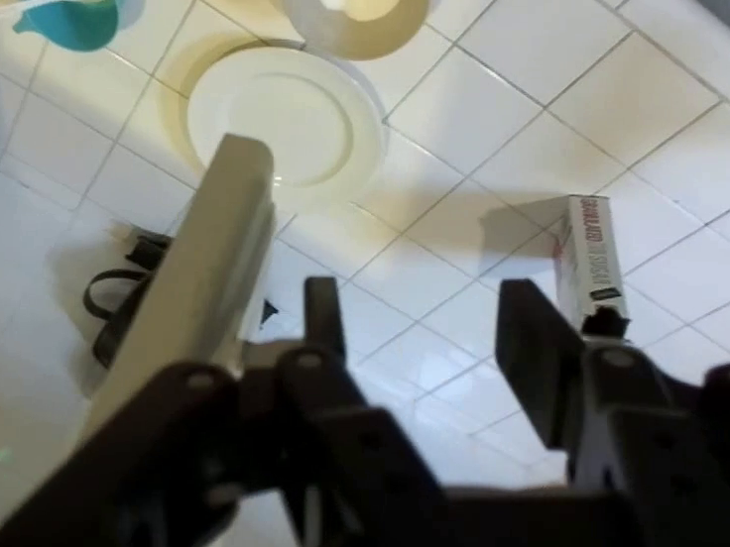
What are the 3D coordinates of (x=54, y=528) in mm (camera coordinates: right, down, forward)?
(-37, 31, 86)

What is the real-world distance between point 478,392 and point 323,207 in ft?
1.317

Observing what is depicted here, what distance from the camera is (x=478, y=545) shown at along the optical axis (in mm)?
81

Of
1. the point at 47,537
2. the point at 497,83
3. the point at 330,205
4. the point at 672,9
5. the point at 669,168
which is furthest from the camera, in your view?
the point at 330,205

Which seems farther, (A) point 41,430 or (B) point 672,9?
(A) point 41,430

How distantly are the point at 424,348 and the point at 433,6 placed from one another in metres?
0.489

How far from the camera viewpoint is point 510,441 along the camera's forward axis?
113.3 centimetres

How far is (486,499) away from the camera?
0.324 feet

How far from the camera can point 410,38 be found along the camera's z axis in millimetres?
632

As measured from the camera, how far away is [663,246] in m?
0.814

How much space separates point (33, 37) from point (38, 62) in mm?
30

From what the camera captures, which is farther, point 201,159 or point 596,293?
point 201,159

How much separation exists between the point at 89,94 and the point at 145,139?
0.250 ft

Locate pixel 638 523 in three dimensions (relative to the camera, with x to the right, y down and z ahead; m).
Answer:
(0.031, 0.028, 0.087)

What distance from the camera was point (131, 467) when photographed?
0.097 meters

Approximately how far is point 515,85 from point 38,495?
0.663m

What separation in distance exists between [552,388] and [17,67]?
771 millimetres

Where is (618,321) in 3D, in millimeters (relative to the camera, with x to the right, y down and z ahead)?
(219, 41, 664)

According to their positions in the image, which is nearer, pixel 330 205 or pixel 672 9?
pixel 672 9

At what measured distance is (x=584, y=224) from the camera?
29.10 inches

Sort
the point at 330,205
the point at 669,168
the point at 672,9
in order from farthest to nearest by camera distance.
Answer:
the point at 330,205, the point at 669,168, the point at 672,9

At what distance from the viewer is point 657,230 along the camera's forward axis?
79.9 centimetres

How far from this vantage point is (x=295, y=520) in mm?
119
